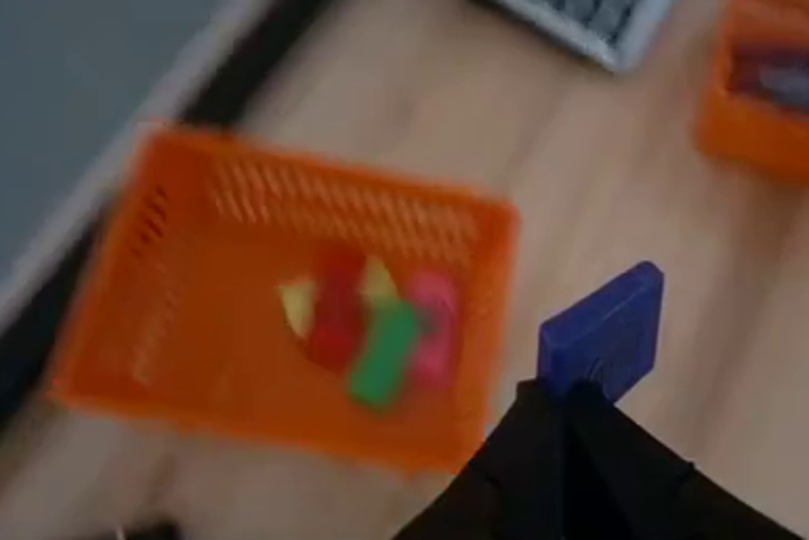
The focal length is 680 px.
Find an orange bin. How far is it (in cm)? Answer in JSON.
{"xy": [181, 354], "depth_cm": 29.2}
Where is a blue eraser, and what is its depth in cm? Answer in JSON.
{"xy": [597, 341], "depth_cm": 10.8}
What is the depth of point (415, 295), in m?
0.312
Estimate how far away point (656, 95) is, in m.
0.374
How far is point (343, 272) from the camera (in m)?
0.307
